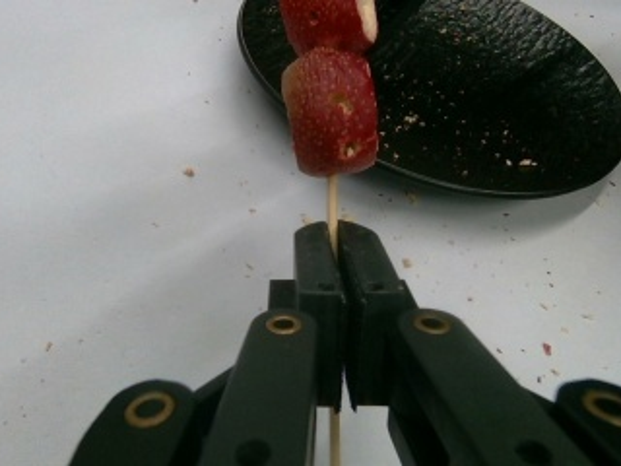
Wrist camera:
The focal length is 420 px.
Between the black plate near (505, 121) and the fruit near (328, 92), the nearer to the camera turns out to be the fruit.
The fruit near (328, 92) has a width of 2 cm.
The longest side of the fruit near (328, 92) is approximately 3 cm.
